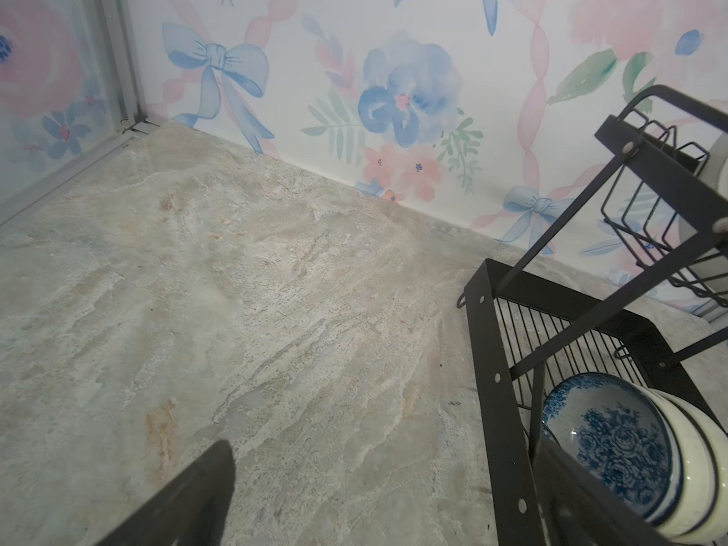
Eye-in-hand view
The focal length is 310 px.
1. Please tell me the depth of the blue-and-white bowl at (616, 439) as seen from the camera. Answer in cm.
27cm
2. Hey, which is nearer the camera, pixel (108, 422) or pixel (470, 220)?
Pixel (108, 422)
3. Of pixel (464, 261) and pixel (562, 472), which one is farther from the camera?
Pixel (464, 261)
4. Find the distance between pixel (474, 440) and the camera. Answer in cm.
29cm
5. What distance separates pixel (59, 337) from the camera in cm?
25cm
